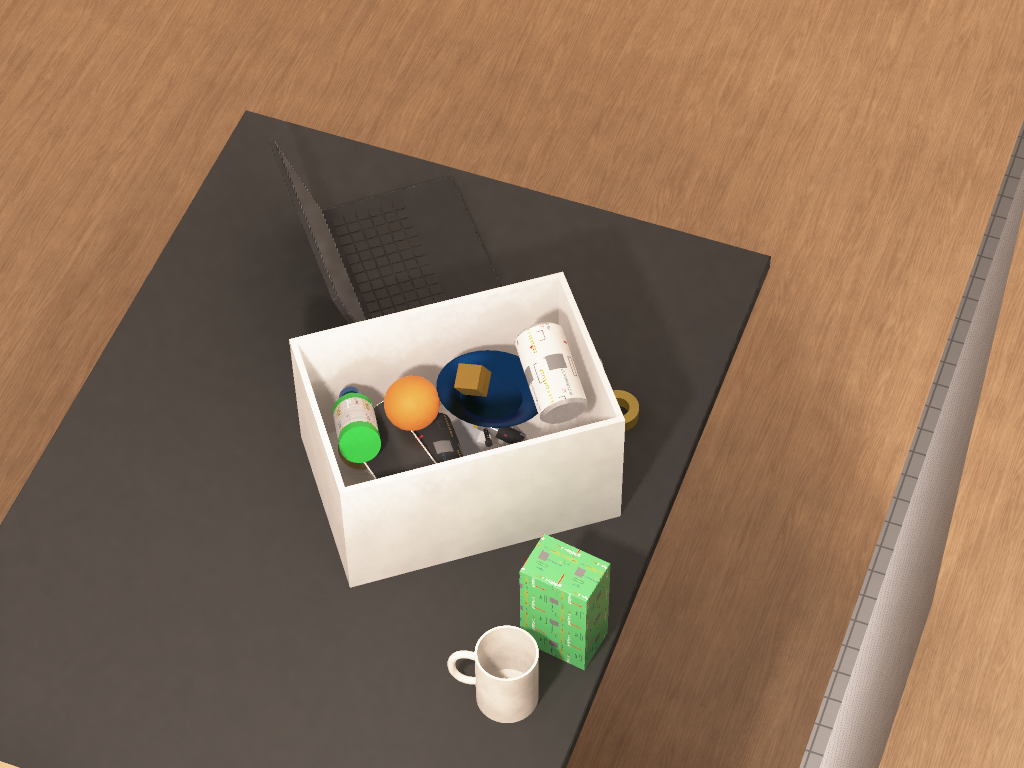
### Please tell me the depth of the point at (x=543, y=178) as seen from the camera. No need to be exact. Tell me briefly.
The point at (x=543, y=178) lies at roughly 4.9 m from the camera.

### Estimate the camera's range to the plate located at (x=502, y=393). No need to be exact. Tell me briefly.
The depth of the plate located at (x=502, y=393) is 3.4 m.

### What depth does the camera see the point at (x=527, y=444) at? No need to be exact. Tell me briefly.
From the viewpoint of this photo, the point at (x=527, y=444) is 3.3 m away.

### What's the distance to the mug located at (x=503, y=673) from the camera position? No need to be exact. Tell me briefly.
Looking through the camera, the mug located at (x=503, y=673) is about 3.3 m away.

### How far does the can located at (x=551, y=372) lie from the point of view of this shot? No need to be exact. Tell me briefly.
Looking through the camera, the can located at (x=551, y=372) is about 3.4 m away.

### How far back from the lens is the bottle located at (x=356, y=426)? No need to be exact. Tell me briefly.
The z-distance from the camera to the bottle located at (x=356, y=426) is 3.4 m.

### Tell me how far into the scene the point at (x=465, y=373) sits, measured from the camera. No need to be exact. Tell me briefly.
The distance from the camera to the point at (x=465, y=373) is 3.4 m.

